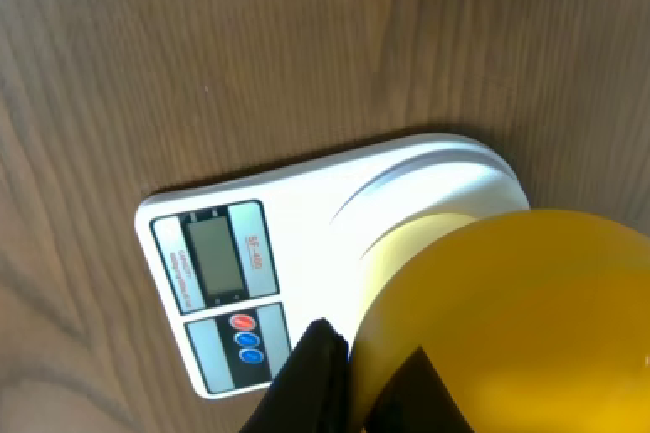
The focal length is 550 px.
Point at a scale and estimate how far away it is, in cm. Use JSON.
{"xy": [272, 259], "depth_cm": 29.3}
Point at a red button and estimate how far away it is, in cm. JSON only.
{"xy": [242, 321], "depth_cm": 31.0}
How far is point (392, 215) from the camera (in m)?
0.290
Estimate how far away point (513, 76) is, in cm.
32.1
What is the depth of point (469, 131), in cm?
32.9
